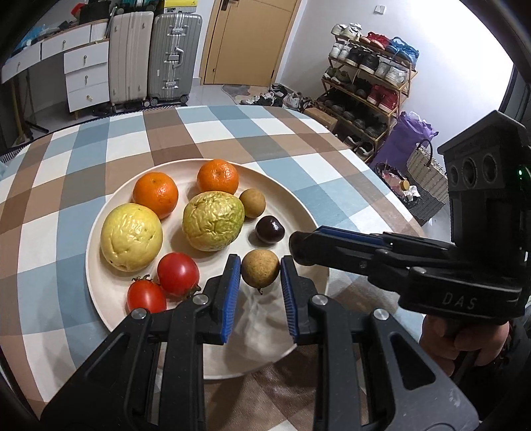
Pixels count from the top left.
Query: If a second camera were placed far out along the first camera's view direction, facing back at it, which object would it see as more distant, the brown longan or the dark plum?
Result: the brown longan
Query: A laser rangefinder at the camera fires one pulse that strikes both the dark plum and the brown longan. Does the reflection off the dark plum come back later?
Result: yes
